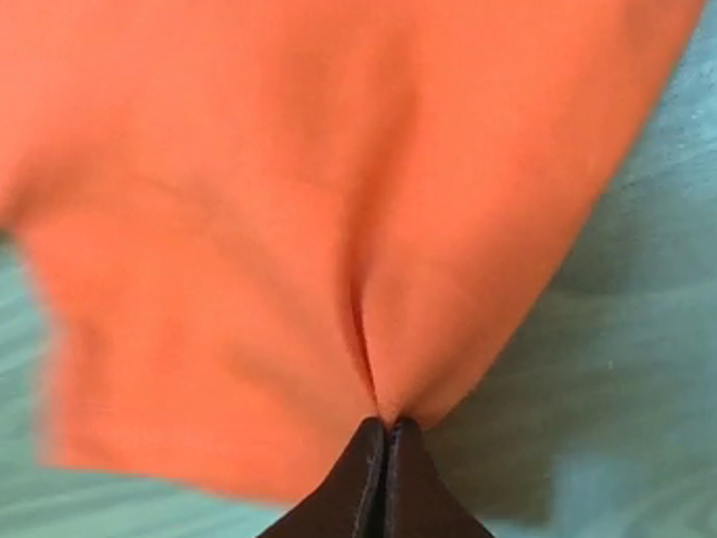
What is the depth value of the spot at pixel (355, 511) in mm?
98
Depth to the spot at pixel (324, 536), please. Answer in mm.
90
The spot at pixel (701, 303) or the spot at pixel (242, 468), farther from camera?
spot at pixel (242, 468)
What is the depth value of the spot at pixel (655, 395) in mm?
184
Is the spot at pixel (336, 184) more in the foreground than the spot at pixel (19, 23)? True or false?
True
distance the spot at pixel (655, 395) and the spot at pixel (701, 303)
Answer in mm.
24
